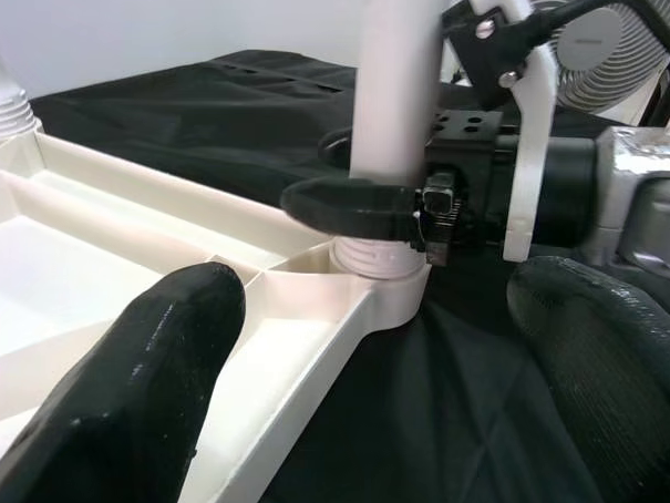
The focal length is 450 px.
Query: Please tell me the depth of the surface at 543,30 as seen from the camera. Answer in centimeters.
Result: 14.9 cm
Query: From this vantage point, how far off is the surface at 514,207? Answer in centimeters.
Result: 17.7 cm
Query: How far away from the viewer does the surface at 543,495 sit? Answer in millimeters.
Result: 165 mm
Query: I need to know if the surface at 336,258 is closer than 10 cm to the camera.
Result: No
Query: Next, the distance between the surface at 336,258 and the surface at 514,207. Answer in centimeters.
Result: 9.0 cm
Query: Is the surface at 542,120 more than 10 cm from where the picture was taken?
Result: Yes
